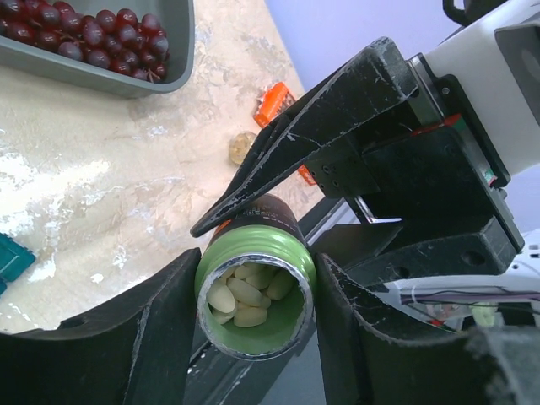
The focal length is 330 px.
The distance from the gripper fingertips to the grey tray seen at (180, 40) is what (millimetres)? 370
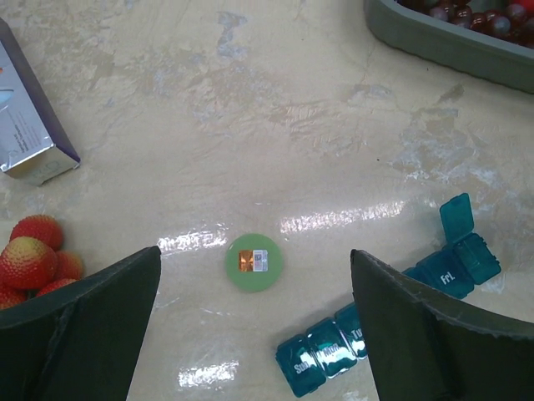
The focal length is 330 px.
The distance from the gripper fingertips to the green bottle cap is what (millimetres)? 130
